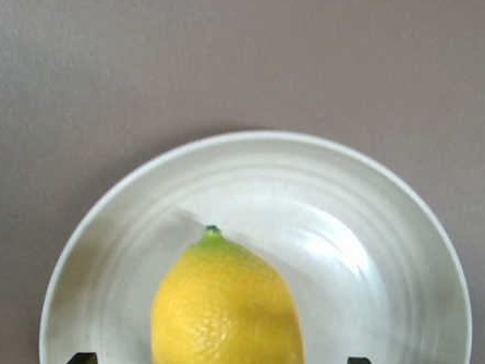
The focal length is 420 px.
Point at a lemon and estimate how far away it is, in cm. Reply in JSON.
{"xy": [228, 359], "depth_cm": 15.8}
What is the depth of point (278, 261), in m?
0.20
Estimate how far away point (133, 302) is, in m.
0.20
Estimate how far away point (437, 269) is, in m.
0.20
